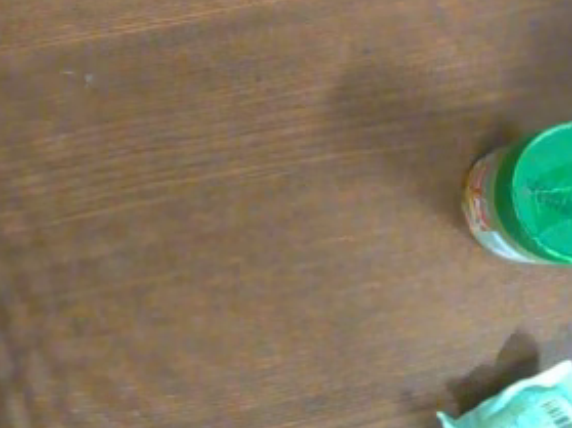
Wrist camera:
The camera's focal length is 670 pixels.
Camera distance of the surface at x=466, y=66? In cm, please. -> 40.3 cm
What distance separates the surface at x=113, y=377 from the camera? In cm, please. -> 39.0 cm
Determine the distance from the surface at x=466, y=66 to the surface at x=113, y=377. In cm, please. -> 27.9 cm
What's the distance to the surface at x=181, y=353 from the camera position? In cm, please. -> 39.1 cm
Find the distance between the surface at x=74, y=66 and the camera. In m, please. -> 0.400 m
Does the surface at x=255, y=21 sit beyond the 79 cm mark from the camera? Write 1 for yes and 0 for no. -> 0
